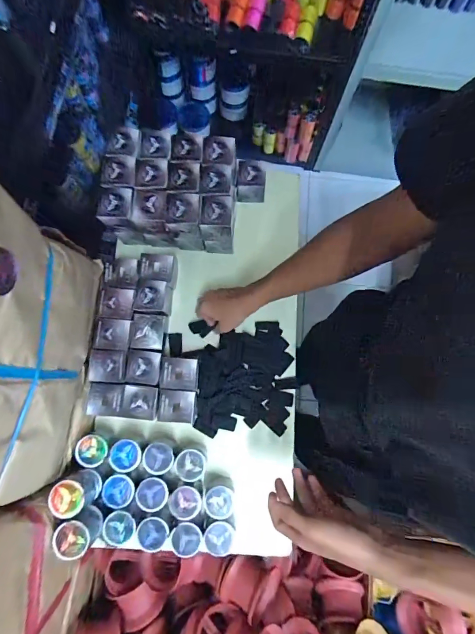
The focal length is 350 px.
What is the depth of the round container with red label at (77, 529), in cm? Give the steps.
Edges: (53, 551), (103, 518)
True size: about 9.7 cm
Apparent size = sqrt((103 - 53)^2 + (551 - 518)^2) = 60 px
Depth = focal length * true size / apparent size = 350 * 9.7 / 60 = 56.6 cm
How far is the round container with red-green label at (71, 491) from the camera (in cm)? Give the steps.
Edges: (50, 511), (99, 474)
True size: about 10.4 cm
Apparent size = sqrt((99 - 50)^2 + (511 - 474)^2) = 61 px
Depth = focal length * true size / apparent size = 350 * 10.4 / 61 = 59.7 cm
